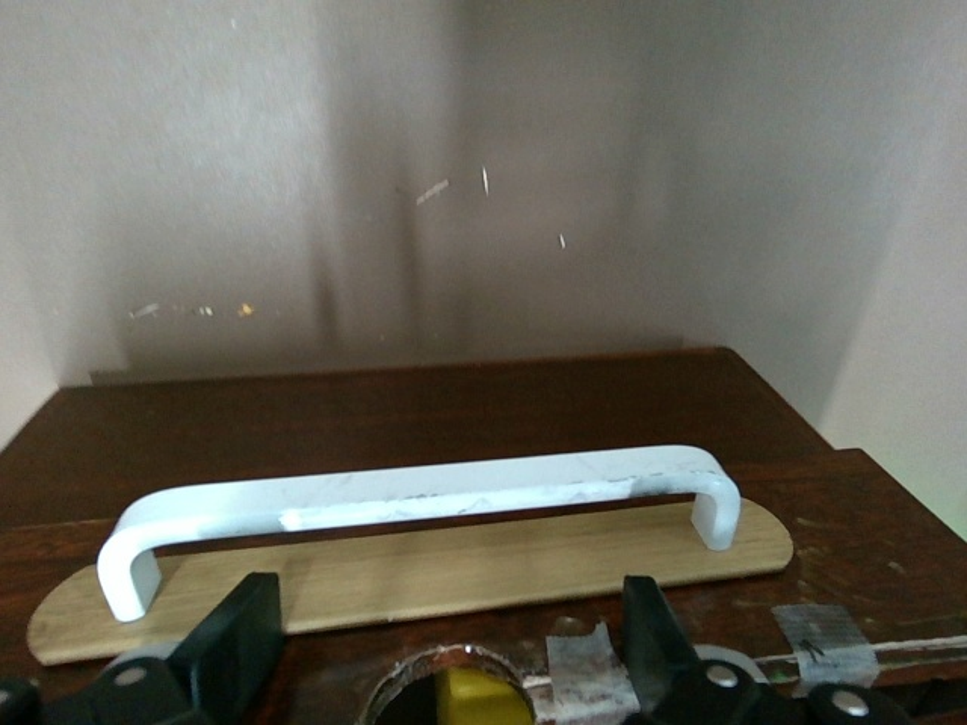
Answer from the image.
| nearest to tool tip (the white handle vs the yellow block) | the yellow block |
